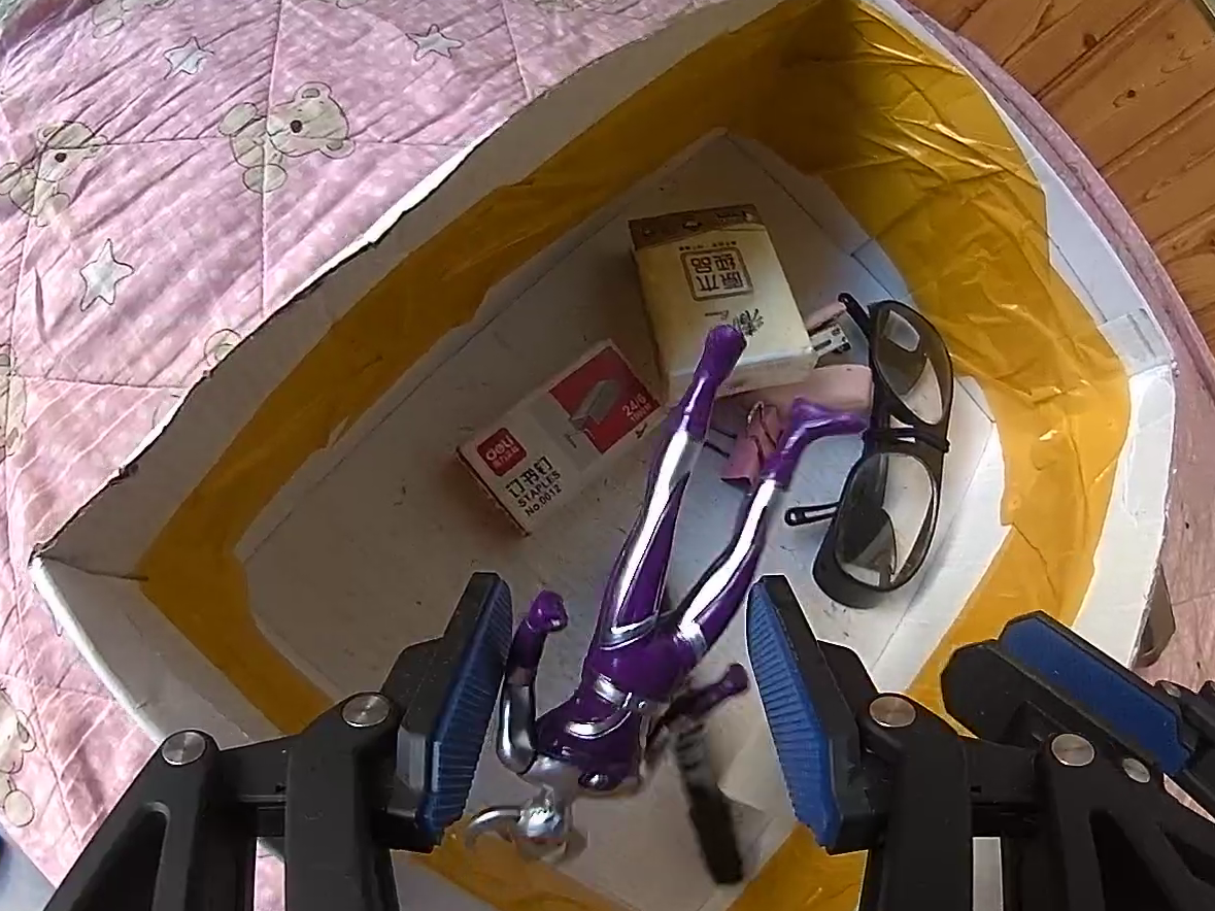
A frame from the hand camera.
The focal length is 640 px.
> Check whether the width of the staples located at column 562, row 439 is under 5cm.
yep
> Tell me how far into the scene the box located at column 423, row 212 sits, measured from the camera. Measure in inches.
4.6in
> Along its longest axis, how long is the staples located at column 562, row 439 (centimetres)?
6.8cm
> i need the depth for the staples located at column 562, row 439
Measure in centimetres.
21.4cm
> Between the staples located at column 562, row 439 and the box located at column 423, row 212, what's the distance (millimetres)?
109mm
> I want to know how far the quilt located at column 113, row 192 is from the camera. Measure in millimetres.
193mm
